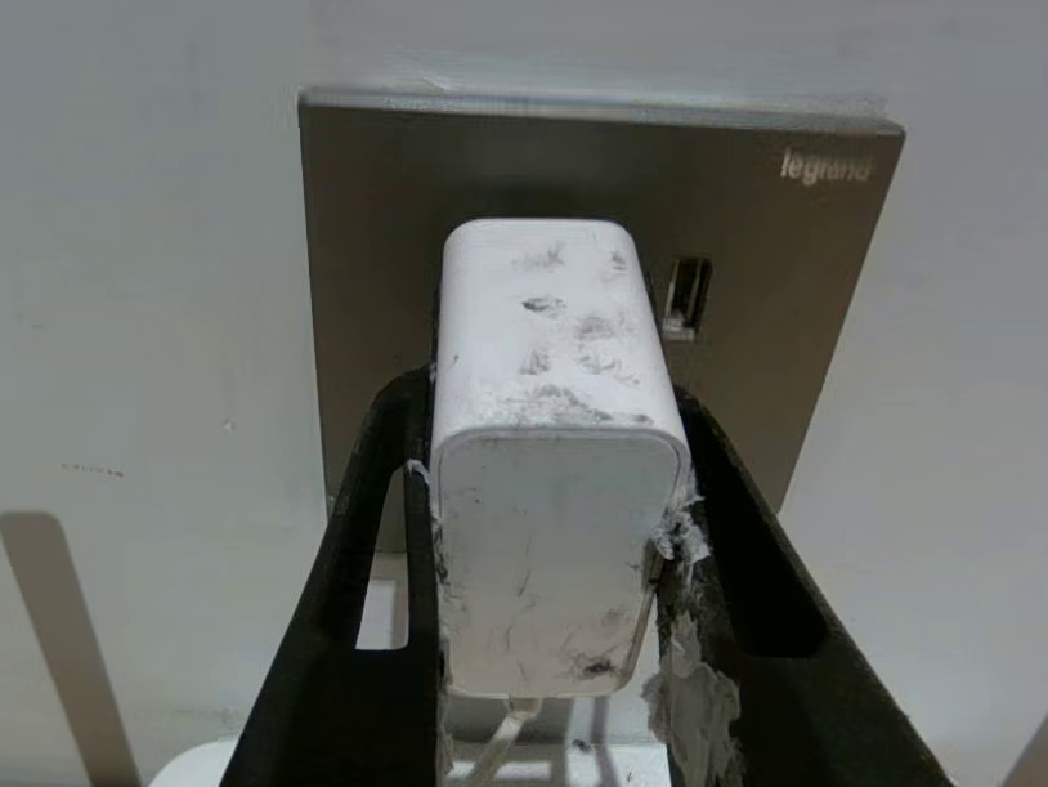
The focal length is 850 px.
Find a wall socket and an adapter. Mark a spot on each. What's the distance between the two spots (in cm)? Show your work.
Wall socket: pixel (773, 298), depth ≈ 13.8 cm
Adapter: pixel (550, 478), depth ≈ 9.8 cm
Gap in the image plane ≈ 4.9 cm
Depth gap = 13.8 - 9.8 = 4.0 cm
Distance = √(gap in the image plane² + depth gap²) = √(4.9² + 4.0²) = 6.3 cm
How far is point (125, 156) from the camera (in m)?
0.134
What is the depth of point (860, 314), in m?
0.148
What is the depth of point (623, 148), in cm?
12.6
